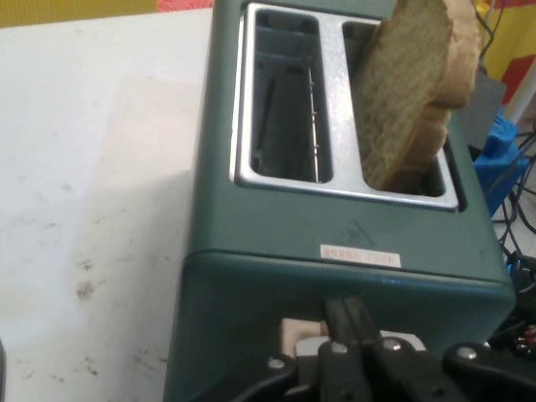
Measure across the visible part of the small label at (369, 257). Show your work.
Actual size ≈ 3.1 cm
Edges: (320, 251), (400, 261)
Apparent size = √((400 - 320)² + (261 - 251)²) = 81 px
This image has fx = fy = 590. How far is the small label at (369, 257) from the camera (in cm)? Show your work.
Distance from the camera = focal length × actual size / apparent size = 590 × 3.1 / 81 = 22.6 cm
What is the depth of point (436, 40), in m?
0.261
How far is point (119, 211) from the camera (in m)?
0.431
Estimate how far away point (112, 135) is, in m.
0.484
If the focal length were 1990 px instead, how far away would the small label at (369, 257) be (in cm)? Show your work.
Distance from the camera = focal length × actual size / apparent size = 1990 × 3.1 / 81 = 76.2 cm
